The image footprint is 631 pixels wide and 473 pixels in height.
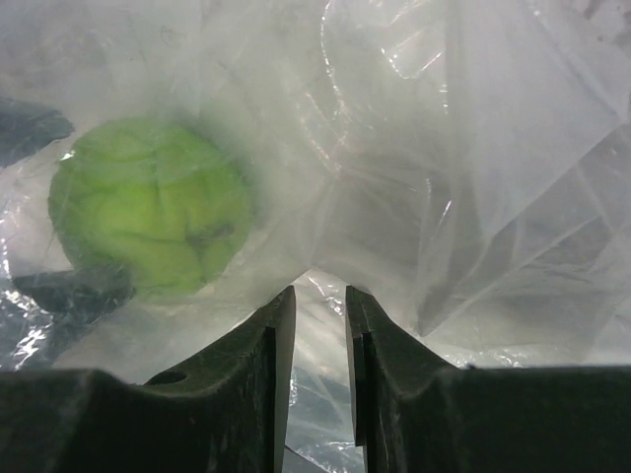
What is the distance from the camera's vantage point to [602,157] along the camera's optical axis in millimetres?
90

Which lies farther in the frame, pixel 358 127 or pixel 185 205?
pixel 185 205

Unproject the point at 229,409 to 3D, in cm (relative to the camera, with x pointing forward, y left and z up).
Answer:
(5.9, 1.2, -2.4)

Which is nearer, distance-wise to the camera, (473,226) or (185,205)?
(473,226)

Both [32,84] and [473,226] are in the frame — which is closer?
[473,226]

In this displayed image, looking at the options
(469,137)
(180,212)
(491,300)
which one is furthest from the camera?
(180,212)

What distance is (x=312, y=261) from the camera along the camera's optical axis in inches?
6.50

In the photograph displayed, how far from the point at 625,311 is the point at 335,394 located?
5.55 inches

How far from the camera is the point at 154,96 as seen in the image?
7.16 inches

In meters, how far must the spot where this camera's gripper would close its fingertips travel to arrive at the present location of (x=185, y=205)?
0.057

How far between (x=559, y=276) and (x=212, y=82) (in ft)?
0.429

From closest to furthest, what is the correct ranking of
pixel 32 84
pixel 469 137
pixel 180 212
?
pixel 469 137 → pixel 180 212 → pixel 32 84

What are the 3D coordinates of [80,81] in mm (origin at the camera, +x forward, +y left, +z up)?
(212, 113, 75)

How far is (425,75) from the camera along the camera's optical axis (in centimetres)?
10.5

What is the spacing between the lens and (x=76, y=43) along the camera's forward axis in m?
0.196

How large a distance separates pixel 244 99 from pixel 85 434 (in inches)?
5.27

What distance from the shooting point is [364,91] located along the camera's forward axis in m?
0.119

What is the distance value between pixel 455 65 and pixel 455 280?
0.218 ft

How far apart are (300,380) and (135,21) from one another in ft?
0.584

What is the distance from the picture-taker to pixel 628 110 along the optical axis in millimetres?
83

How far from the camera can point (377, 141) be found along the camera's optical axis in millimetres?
126

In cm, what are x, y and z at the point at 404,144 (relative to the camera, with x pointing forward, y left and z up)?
(12.1, -2.6, 2.6)

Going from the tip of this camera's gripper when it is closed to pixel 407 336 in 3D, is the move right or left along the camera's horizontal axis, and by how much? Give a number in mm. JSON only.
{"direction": "right", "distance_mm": 19}

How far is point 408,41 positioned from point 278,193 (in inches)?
2.82

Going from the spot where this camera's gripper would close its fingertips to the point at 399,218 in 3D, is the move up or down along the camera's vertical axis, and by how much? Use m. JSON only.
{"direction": "up", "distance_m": 0.025}

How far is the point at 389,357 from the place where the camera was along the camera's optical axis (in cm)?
8.2

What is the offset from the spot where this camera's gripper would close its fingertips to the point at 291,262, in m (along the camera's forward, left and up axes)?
(0.021, 0.012, 0.009)
